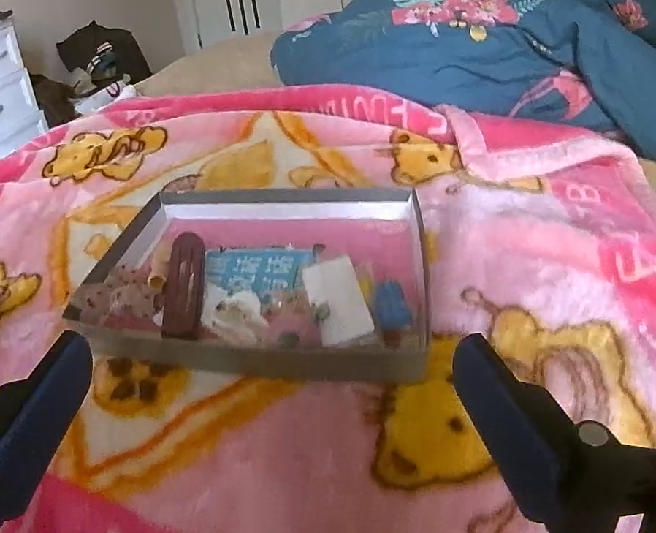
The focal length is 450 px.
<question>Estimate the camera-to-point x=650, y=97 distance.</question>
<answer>approximately 50.9 cm</answer>
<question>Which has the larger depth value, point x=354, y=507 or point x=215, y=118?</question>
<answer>point x=215, y=118</answer>
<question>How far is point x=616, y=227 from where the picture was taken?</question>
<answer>approximately 41.0 cm</answer>
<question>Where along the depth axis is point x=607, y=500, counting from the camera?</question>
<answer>approximately 5.7 cm</answer>
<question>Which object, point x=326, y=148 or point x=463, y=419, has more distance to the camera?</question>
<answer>point x=326, y=148</answer>
